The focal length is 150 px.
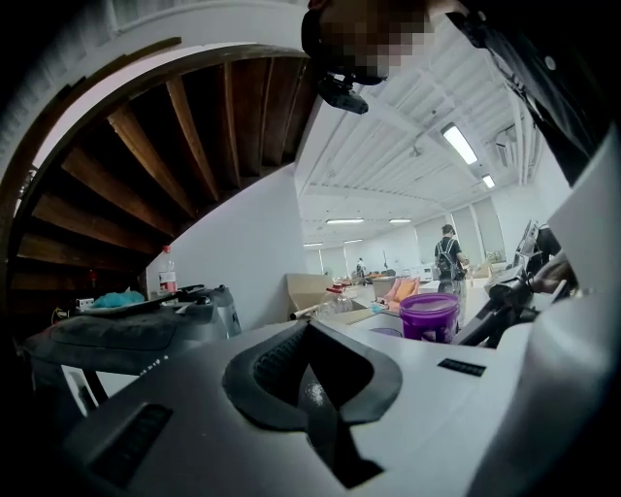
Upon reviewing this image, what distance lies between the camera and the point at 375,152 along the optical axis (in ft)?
6.001

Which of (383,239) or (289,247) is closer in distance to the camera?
(289,247)

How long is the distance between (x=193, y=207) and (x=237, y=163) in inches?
23.29

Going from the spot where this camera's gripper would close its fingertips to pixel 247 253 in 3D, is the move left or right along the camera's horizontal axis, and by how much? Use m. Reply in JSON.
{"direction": "left", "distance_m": 0.618}

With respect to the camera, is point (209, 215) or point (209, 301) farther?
point (209, 215)

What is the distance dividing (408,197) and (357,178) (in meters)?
1.836

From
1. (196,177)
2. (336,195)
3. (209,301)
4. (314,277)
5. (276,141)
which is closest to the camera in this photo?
(209,301)

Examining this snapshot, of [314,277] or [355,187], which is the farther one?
[355,187]

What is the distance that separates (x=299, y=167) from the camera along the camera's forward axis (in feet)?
5.443

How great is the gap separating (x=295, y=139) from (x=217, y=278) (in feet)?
5.515

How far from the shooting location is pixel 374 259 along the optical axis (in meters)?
5.038

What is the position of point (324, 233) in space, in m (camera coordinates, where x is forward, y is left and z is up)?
(4.590, -0.526, 0.501)

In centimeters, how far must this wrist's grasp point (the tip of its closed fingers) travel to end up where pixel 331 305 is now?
97.2

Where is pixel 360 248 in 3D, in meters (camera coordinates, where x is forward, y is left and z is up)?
(5.018, -1.860, 0.044)

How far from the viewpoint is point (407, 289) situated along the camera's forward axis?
2770 mm

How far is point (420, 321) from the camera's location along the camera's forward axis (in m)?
0.272

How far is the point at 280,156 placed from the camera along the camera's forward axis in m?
1.467

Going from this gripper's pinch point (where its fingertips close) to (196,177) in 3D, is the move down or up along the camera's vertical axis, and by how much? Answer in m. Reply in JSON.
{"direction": "up", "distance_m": 0.601}

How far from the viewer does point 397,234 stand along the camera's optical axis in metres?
4.758

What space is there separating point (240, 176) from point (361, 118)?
4.904 feet

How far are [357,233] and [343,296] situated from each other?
3.964m

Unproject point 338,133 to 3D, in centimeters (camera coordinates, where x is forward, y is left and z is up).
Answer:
(120.8, -29.7, 114.1)

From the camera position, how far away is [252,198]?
4.936 feet

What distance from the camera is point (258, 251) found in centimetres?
147.7

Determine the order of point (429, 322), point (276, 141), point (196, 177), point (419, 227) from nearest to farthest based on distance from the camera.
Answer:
point (429, 322) < point (196, 177) < point (276, 141) < point (419, 227)

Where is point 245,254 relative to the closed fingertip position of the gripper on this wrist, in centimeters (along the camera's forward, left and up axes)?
(131.2, 63.6, -0.3)

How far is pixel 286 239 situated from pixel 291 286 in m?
0.529
